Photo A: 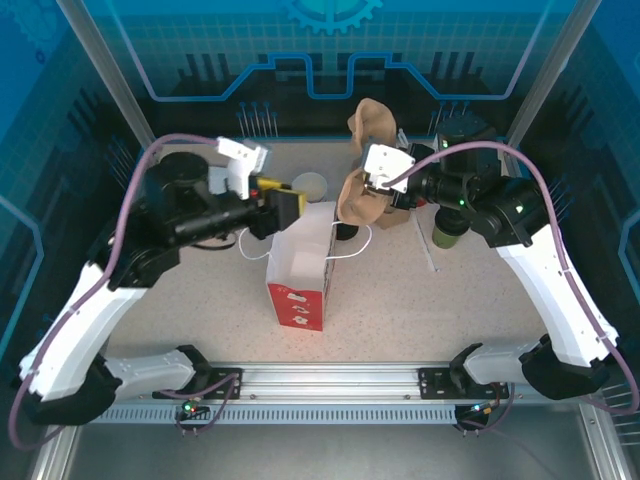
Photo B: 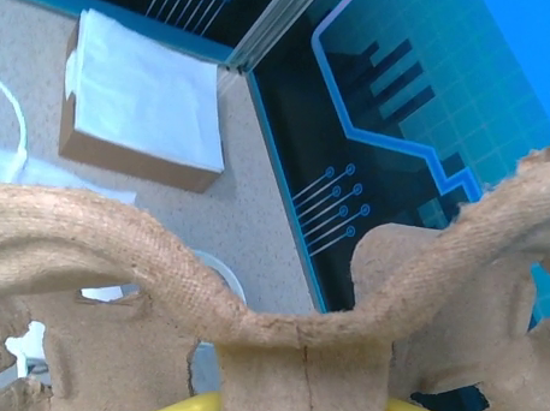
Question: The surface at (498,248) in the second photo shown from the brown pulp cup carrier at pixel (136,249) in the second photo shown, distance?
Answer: 0.05 m

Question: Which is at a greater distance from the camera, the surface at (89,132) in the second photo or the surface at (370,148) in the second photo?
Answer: the surface at (370,148) in the second photo

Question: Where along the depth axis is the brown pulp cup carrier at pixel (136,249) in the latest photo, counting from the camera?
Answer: 0.06 m

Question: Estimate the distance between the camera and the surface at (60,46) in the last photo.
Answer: 0.68 m

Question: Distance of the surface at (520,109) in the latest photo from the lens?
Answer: 0.58 m

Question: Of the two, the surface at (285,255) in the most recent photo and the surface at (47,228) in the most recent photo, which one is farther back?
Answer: the surface at (285,255) in the most recent photo

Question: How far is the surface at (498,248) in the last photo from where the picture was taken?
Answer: 0.06 m

